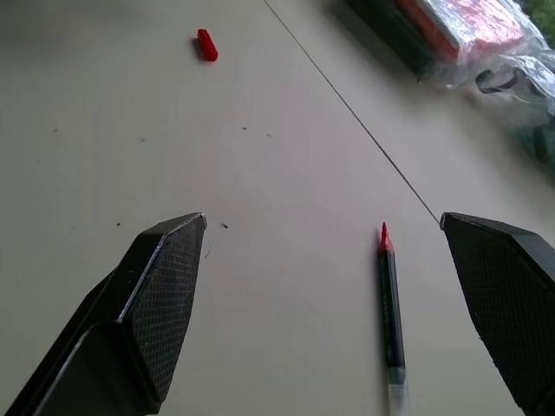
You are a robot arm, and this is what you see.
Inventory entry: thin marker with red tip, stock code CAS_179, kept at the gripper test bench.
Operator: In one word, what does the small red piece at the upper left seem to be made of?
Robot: Plastic
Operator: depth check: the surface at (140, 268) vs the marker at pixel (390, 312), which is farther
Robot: The marker at pixel (390, 312)
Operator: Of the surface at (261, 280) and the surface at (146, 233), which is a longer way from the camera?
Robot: The surface at (261, 280)
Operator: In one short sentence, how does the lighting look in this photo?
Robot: The lighting is soft and rather dim, with darker edges.
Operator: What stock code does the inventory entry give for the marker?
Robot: The stock code is CAS_179.
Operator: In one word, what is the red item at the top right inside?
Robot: Bag
